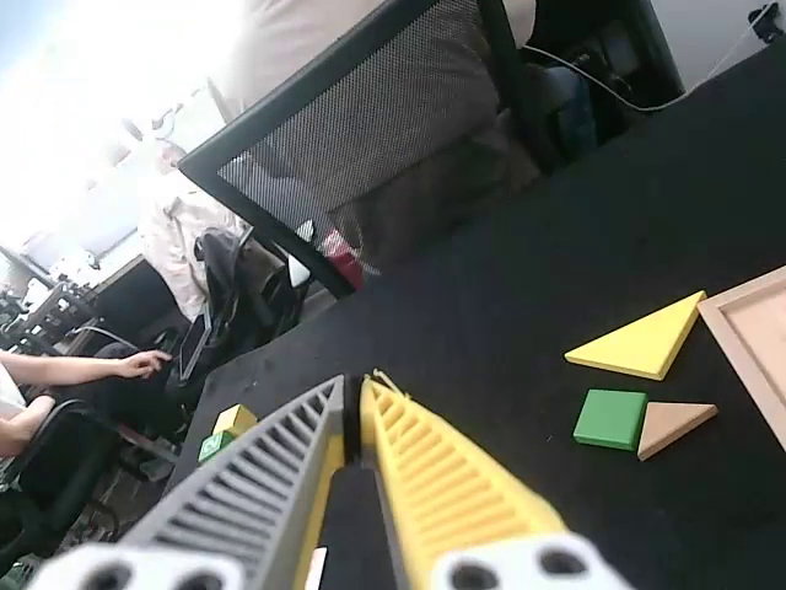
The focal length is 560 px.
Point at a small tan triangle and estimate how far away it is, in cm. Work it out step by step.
Position in the image: (667, 420)
Edges: (657, 402), (680, 437)
Apparent size = √((680 - 657)² + (437 - 402)²) = 42 px
Physical size ≈ 2.4 cm
Depth = focal length × physical size / apparent size = 560 × 2.4 / 42 = 32.0 cm
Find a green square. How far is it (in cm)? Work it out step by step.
Position in the image: (612, 414)
Edges: (581, 413), (642, 422)
Apparent size = √((642 - 581)² + (422 - 413)²) = 62 px
Physical size ≈ 3.8 cm
Depth = focal length × physical size / apparent size = 560 × 3.8 / 62 = 34.3 cm
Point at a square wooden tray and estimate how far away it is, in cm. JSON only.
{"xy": [746, 316], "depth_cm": 34.6}
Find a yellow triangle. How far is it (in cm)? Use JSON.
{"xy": [642, 349], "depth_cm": 37.2}
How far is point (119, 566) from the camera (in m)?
0.071
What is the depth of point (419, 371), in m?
0.511
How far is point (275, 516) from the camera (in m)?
0.084
